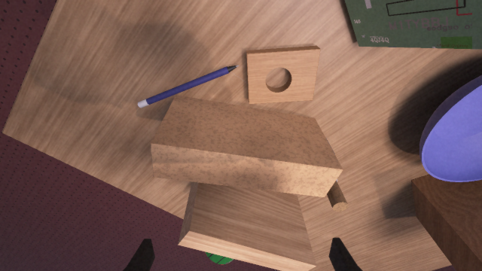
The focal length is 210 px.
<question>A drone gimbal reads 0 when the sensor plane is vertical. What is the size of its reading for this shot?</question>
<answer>About 53 degrees.</answer>
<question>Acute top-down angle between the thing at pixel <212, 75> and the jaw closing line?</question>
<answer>About 21 degrees.</answer>
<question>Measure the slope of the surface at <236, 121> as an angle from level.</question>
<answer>About 90 degrees.</answer>
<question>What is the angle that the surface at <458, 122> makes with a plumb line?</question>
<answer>About 90 degrees.</answer>
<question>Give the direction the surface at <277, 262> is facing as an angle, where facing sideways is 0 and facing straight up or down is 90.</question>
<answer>About 90 degrees.</answer>
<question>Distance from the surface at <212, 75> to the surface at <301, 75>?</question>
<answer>About 9 centimetres.</answer>
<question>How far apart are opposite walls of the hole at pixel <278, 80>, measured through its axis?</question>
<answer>About 3 centimetres.</answer>
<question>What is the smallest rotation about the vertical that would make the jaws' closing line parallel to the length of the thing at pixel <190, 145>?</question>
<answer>About 11 degrees.</answer>
